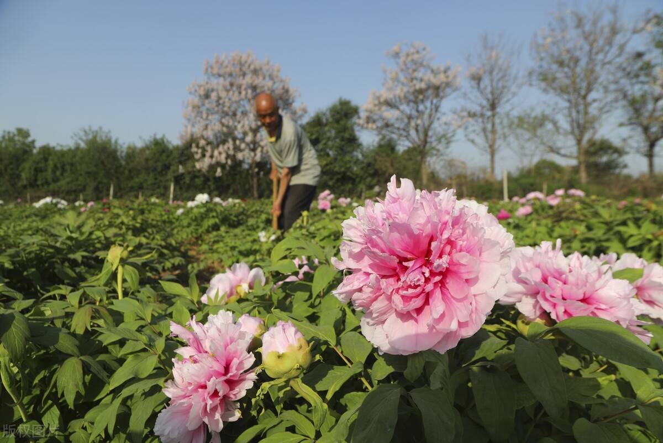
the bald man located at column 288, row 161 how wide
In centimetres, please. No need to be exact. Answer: I'd estimate 40 cm.
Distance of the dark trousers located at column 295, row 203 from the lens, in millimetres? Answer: That's 4337 mm.
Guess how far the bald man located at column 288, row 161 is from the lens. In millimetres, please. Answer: 4231 mm from the camera.
